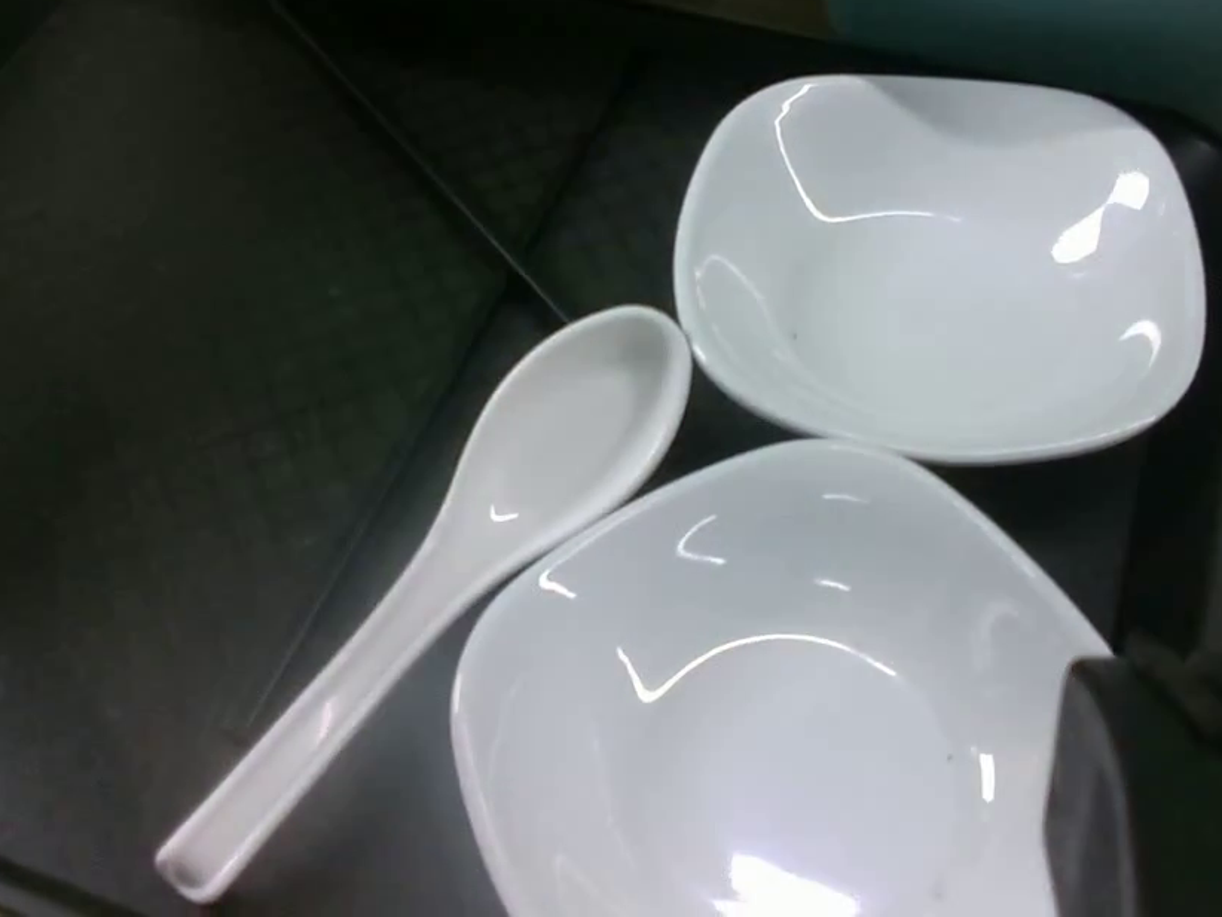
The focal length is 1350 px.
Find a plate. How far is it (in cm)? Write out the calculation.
Position in the image: (944, 275)
Edges: (675, 263), (1202, 277)
Size in the image = sqrt((1202 - 675)**2 + (277 - 263)**2) = 527 px
True size ~ 13.1 cm
Depth = focal length * true size / size in the image = 1350 * 13.1 / 527 = 33.6 cm
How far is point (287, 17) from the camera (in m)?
0.444
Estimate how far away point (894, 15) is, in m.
0.402
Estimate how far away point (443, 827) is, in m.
0.289
